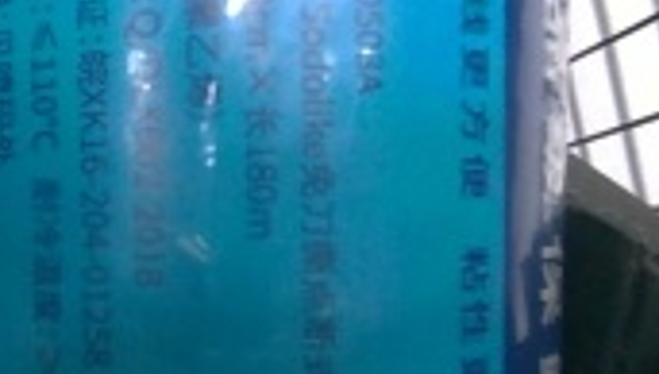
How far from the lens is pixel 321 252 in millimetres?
64

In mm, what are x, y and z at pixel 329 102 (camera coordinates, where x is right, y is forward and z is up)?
(0, 64, 6)

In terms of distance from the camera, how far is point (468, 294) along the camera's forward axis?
69 mm

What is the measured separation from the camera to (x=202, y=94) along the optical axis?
62mm

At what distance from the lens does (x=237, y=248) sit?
0.204ft

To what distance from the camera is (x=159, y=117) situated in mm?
62

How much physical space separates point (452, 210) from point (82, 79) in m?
0.030

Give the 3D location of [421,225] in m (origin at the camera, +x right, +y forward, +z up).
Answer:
(0.007, 0.067, -0.003)

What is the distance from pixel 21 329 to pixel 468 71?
40 millimetres

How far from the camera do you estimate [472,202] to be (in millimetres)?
69

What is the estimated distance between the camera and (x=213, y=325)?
6.2 cm

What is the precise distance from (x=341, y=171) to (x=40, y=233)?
0.024m

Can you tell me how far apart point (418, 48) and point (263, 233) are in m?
0.018

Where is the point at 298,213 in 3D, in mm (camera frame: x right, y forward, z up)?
(-2, 63, -2)

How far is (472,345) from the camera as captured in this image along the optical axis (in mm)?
69

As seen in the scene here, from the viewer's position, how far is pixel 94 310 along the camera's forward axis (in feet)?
0.204

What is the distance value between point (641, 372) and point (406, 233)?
0.110 ft
